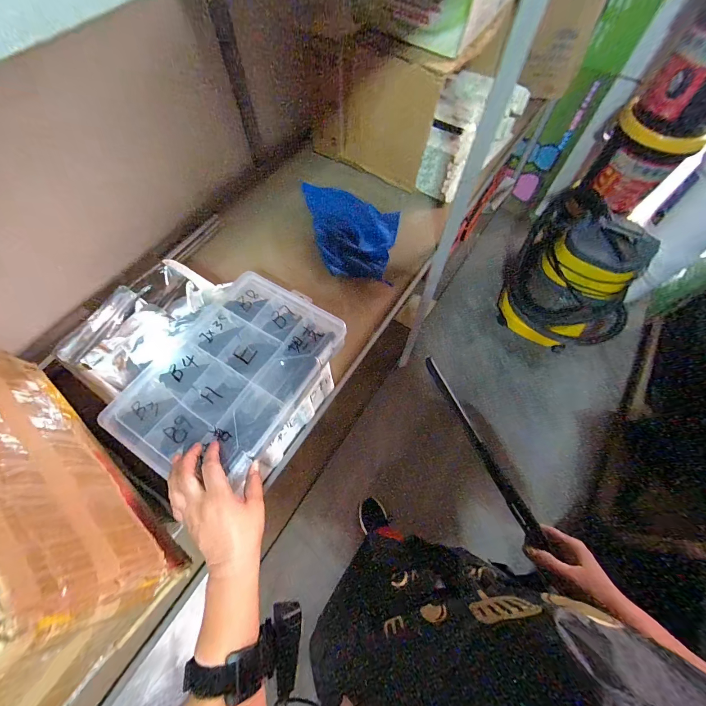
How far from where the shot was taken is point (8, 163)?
1.882 ft

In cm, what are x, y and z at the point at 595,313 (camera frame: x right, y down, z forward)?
(94.7, -15.6, 121.7)

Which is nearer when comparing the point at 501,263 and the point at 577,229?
the point at 577,229

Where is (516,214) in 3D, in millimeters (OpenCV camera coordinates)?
(868, -737, 1654)

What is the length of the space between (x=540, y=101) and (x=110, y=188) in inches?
50.09

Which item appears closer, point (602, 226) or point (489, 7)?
point (489, 7)

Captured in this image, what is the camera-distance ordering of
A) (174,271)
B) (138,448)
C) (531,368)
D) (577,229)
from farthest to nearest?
1. (531,368)
2. (577,229)
3. (174,271)
4. (138,448)

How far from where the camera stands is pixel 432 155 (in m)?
0.780

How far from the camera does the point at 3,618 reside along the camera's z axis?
0.580 ft

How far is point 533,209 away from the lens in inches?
68.11

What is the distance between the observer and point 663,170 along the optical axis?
1.124 metres

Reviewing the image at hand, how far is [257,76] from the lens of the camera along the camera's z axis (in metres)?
0.749

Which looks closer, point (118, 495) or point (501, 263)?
point (118, 495)

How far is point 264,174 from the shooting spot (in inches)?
35.15

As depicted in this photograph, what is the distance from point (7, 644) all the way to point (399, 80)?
39.34 inches

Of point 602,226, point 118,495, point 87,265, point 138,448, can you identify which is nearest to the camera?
point 118,495

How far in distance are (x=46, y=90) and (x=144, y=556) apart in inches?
31.70

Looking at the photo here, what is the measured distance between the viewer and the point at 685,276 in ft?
4.520

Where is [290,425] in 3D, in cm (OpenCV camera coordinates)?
(-10.8, 12.6, 53.9)

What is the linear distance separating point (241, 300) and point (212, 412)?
0.177 metres

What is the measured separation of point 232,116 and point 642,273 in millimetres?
1504

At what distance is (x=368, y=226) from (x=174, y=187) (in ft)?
1.692

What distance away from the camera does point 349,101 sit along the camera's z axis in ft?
2.575
